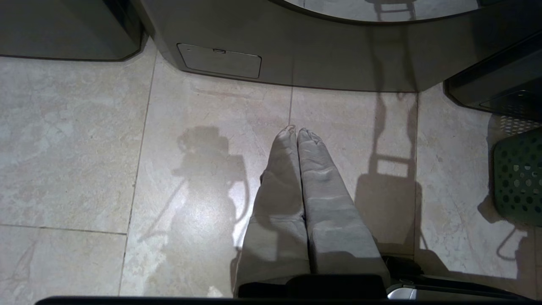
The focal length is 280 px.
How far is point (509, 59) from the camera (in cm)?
54.0
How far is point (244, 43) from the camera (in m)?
0.49
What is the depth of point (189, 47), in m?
0.53
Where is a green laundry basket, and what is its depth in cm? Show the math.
Location: (518, 151)
Endpoints: (517, 134), (517, 220)
Apparent size = 220 - 134 = 86 px
Physical size: about 20.1 cm
Distance = focal length * physical size / apparent size = 280 * 20.1 / 86 = 65.4 cm
